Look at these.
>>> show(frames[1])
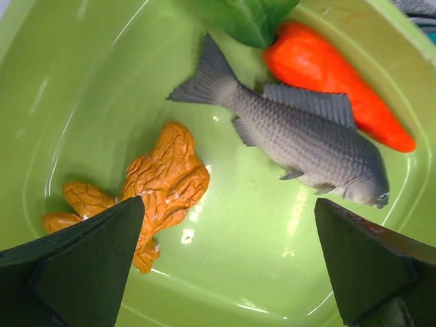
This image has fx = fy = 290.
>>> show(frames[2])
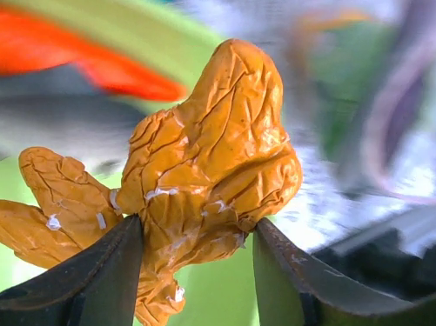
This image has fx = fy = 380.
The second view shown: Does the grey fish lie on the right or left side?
Left.

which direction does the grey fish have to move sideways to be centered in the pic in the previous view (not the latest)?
Left.

